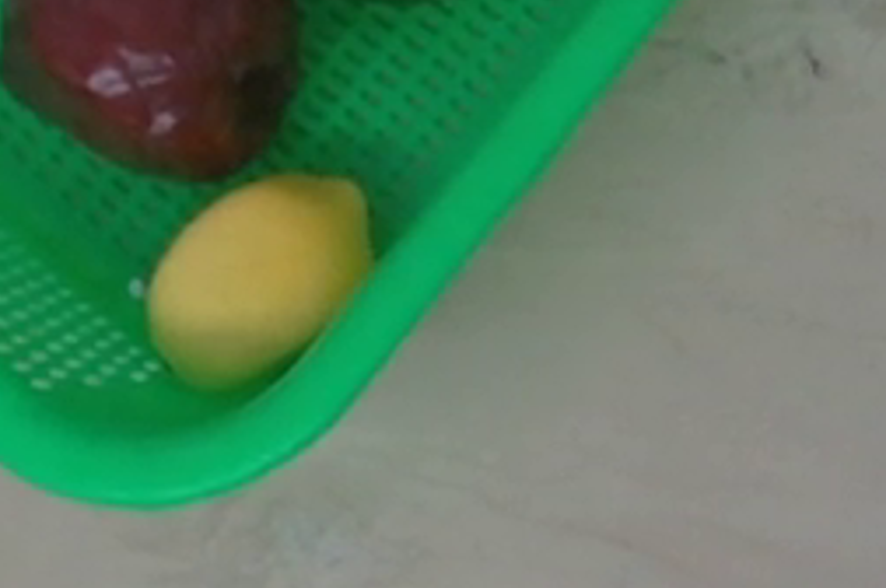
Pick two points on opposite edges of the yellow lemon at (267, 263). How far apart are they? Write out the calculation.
True size ≈ 6.9 cm
Endpoints: (168, 363), (348, 183)
Apparent size = √((348 − 168)² + (363 − 183)²) = 255 px
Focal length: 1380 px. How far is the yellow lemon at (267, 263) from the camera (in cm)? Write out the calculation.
Distance from the camera = focal length × true size ÷ apparent size = 1380 × 6.9 ÷ 255 = 37.3 cm
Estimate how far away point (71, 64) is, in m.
0.36
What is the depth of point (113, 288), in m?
0.42
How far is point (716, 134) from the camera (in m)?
0.38
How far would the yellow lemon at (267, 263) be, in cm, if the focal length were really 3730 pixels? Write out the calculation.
Distance from the camera = focal length × true size ÷ apparent size = 3730 × 6.9 ÷ 255 = 100.9 cm
